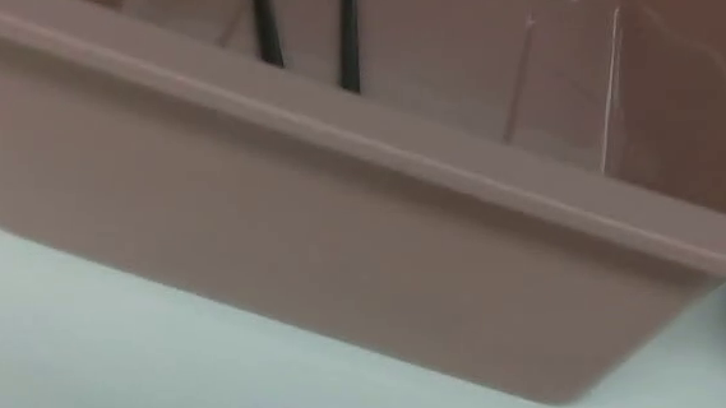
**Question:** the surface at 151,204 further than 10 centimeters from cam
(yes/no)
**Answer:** yes

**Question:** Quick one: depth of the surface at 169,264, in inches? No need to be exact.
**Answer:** around 11 inches

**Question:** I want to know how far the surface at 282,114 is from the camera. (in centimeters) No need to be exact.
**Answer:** around 22 centimeters

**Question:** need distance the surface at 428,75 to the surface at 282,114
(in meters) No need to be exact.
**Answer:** around 0.19 meters

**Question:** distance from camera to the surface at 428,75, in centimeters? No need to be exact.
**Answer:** around 40 centimeters

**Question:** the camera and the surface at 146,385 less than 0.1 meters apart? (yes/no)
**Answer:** no

